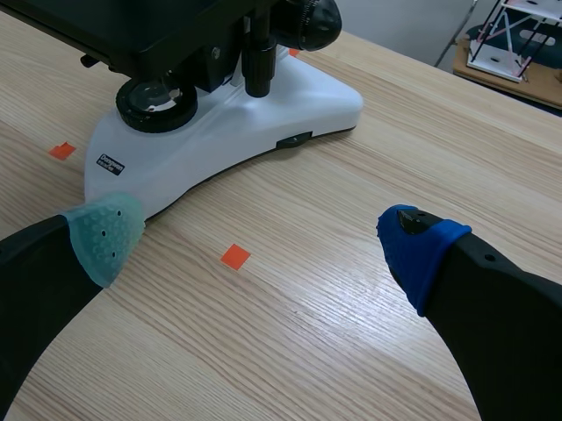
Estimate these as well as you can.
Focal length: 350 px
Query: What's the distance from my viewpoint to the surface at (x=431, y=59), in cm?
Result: 134.6
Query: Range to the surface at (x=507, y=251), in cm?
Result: 33.0
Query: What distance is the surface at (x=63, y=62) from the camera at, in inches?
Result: 16.4
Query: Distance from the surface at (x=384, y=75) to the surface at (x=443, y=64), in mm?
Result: 954
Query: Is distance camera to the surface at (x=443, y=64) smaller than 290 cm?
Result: Yes
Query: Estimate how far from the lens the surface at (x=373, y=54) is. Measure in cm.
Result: 48.4
